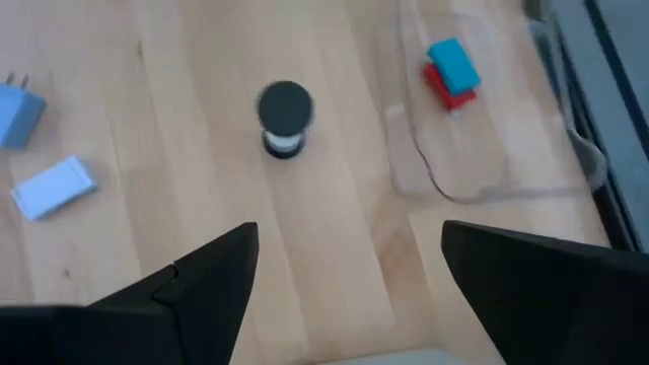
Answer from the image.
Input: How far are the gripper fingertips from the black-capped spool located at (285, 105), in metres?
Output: 0.181 metres.
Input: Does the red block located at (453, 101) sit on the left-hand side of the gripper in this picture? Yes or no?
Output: No
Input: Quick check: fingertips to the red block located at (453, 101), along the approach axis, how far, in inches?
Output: 11.3 inches ahead.
